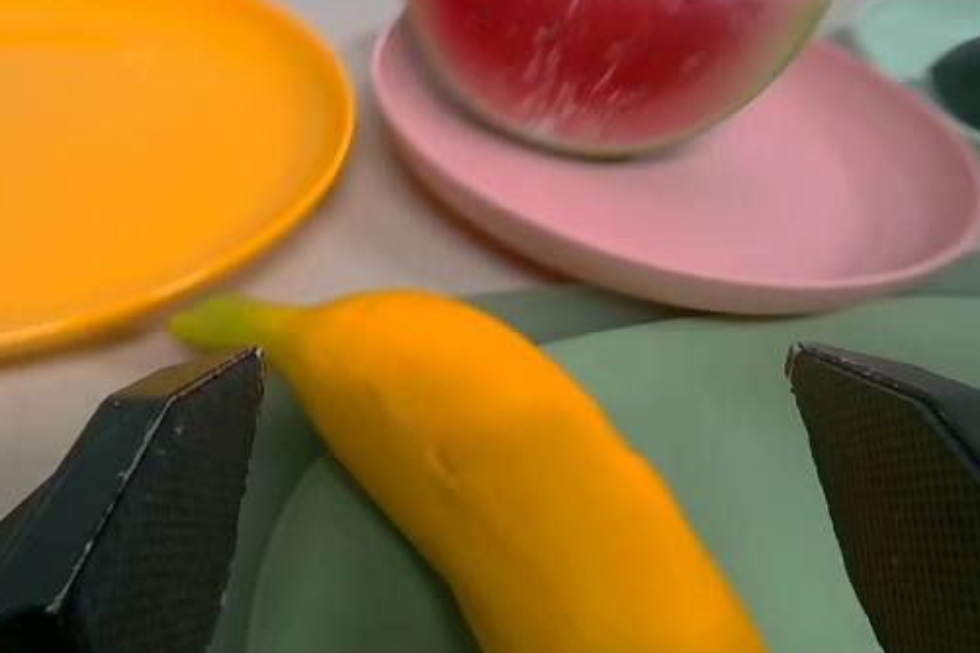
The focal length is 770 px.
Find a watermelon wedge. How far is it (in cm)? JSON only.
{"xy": [597, 28], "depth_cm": 23.6}
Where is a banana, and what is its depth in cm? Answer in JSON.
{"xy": [521, 538], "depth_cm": 12.1}
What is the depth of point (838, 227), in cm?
25.4
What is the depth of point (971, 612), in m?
0.067
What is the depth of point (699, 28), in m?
0.235
